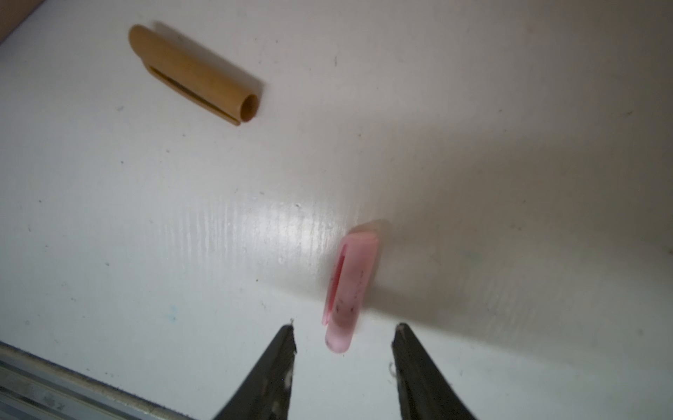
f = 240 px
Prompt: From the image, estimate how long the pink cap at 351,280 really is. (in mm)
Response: About 63 mm

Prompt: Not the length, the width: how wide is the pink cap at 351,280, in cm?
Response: About 1.9 cm

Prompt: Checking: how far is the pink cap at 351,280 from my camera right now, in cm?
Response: About 11.0 cm

